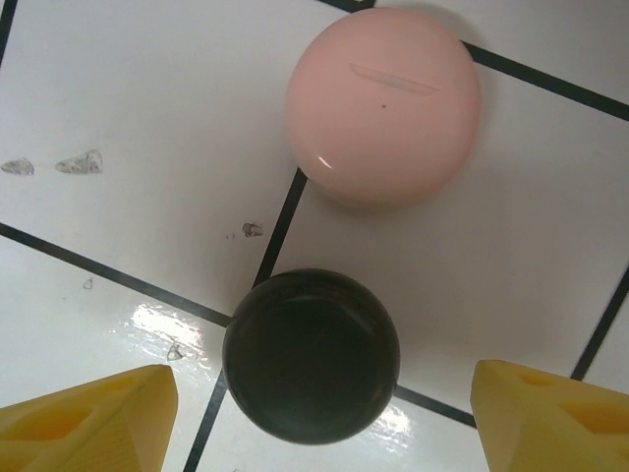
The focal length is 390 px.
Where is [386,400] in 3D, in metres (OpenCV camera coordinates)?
(0.020, 0.044, 0.106)

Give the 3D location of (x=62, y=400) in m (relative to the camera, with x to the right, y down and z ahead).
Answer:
(-0.047, 0.030, 0.072)

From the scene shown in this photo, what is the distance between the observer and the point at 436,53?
0.092 metres

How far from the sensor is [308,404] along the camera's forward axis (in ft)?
0.347

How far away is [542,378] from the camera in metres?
0.079

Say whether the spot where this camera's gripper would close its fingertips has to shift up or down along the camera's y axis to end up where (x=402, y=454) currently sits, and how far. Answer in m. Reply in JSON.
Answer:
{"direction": "down", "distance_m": 0.034}

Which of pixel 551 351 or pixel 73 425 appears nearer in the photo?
pixel 73 425

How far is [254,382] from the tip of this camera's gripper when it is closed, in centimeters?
2.2

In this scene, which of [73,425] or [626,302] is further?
[626,302]

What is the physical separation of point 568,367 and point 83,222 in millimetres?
156

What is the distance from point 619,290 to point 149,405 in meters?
0.129

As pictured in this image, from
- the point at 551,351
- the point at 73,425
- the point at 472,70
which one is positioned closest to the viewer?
the point at 73,425

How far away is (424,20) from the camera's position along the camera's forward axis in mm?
94

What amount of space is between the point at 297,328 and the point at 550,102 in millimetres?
94

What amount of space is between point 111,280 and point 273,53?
0.086 metres

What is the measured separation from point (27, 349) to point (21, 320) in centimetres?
1.0

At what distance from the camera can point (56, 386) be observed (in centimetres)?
12.8

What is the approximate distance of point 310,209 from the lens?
116 millimetres

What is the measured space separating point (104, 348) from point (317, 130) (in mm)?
98

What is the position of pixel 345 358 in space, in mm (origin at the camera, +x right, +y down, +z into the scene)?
(8, 32, 105)

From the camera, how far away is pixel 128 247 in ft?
0.396

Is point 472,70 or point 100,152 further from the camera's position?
point 100,152

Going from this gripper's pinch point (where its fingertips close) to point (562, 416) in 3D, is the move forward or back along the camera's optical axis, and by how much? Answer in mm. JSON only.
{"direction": "back", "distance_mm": 29}

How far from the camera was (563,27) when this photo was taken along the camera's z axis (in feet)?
0.345

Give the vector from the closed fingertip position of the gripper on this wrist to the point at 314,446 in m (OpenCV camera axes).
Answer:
(-0.002, 0.032, 0.032)

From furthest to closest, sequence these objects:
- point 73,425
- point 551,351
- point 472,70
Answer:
point 551,351
point 472,70
point 73,425

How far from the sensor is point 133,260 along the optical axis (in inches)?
4.77
